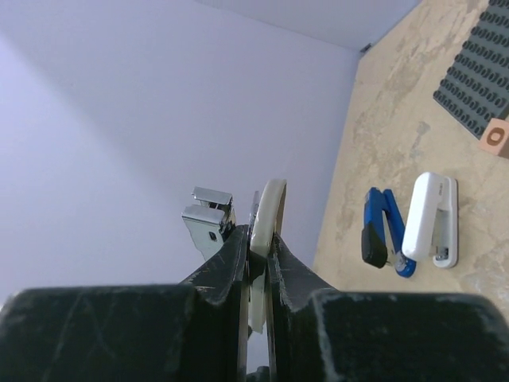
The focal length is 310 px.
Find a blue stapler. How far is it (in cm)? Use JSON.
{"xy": [380, 203], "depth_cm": 47.7}
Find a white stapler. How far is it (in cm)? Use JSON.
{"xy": [432, 223], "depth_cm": 33.7}
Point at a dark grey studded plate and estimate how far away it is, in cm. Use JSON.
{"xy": [472, 91], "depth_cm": 35.6}
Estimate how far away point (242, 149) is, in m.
0.812
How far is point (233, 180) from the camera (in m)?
0.811
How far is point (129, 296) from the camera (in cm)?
3.3
